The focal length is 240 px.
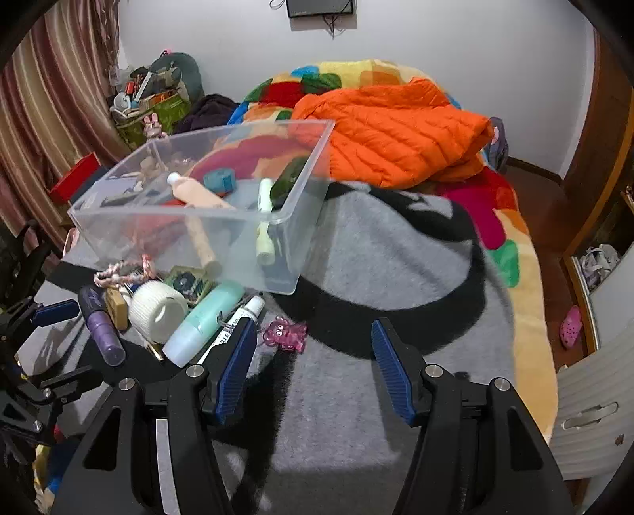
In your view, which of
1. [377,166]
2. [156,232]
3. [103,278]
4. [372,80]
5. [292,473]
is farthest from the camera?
[372,80]

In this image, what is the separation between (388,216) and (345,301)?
8.5cm

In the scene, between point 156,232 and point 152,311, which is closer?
point 152,311

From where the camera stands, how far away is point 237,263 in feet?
0.512

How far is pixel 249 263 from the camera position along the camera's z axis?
0.152 metres

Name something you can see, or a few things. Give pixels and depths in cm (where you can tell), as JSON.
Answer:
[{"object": "pink bear charm", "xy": [285, 334], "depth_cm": 14.9}, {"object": "mint bottle", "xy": [201, 320], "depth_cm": 14.4}, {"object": "patchwork blanket", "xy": [510, 222], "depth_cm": 36.7}, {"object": "orange quilted jacket", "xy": [396, 130], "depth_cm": 39.1}, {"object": "white tape roll", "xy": [157, 310], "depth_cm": 12.7}, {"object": "clear plastic bin", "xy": [301, 222]}]

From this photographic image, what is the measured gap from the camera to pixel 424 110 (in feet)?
1.475

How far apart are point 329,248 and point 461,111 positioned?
46.1cm

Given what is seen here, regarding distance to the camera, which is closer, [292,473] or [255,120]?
[292,473]

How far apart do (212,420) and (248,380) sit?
7.4cm

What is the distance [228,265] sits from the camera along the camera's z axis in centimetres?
16.0

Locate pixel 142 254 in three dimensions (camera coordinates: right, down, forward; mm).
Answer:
(-150, -8, 181)

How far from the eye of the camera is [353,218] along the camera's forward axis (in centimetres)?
21.5

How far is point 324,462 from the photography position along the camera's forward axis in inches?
3.84

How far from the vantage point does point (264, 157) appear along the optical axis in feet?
0.840

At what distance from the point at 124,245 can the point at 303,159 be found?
7.51 inches

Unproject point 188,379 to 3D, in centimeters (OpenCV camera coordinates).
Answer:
(-4.1, 3.9, 6.8)

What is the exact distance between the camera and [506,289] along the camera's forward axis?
6.02 inches
